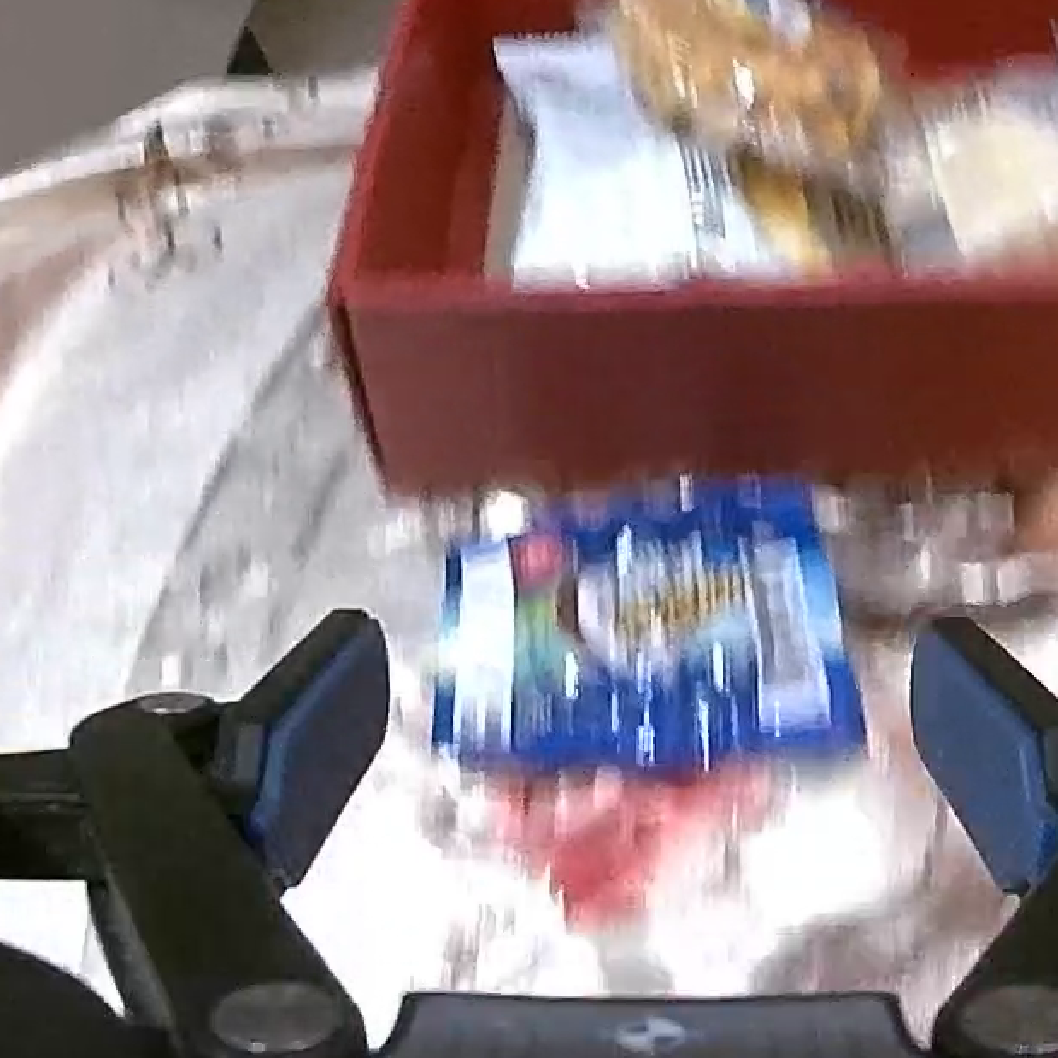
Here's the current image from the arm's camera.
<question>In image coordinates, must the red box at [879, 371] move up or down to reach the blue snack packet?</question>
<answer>Down</answer>
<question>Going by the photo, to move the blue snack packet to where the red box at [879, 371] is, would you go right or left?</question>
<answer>Right</answer>
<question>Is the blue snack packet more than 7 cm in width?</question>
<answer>Yes</answer>
